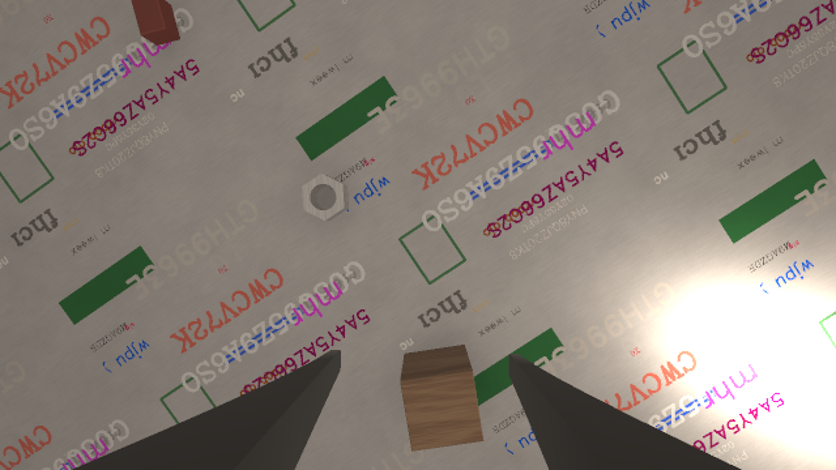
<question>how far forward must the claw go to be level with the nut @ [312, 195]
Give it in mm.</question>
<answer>213 millimeters.</answer>
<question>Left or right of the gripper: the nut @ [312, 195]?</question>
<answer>Left.</answer>
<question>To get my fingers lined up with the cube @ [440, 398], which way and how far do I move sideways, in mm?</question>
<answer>13 millimeters right.</answer>
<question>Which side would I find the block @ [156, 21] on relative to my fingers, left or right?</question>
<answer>Left.</answer>
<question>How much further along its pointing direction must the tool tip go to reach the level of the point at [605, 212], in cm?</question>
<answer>22.7 centimeters.</answer>
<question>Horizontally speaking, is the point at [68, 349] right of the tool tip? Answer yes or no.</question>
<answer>No.</answer>
